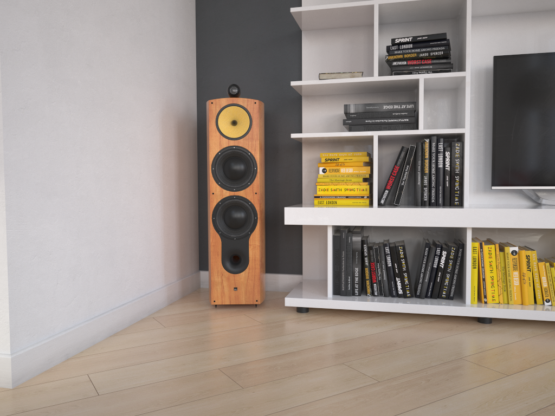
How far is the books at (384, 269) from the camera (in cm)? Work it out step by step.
Edges: (380, 242), (386, 296)
Real size ≈ 26.2 cm
Size in pixels = √((386 - 380)² + (296 - 242)²) = 54 px
Focal length ≈ 480 px
Depth = focal length × real size / size in pixels = 480 × 26.2 / 54 = 232.9 cm
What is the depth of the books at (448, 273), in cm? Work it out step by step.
Edges: (451, 242), (444, 299)
Real size ≈ 26.8 cm
Size in pixels = √((451 - 444)² + (299 - 242)²) = 57 px
Depth = focal length × real size / size in pixels = 480 × 26.8 / 57 = 225.7 cm
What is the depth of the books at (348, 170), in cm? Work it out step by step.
Edges: (318, 171), (372, 170)
Real size ≈ 27.3 cm
Size in pixels = √((372 - 318)² + (171 - 170)²) = 54 px
Depth = focal length × real size / size in pixels = 480 × 27.3 / 54 = 242.7 cm
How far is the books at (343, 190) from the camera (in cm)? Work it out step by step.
Edges: (317, 190), (370, 190)
Real size ≈ 27.5 cm
Size in pixels = 370 - 317 = 53 px
Depth = focal length × real size / size in pixels = 480 × 27.5 / 53 = 249.1 cm
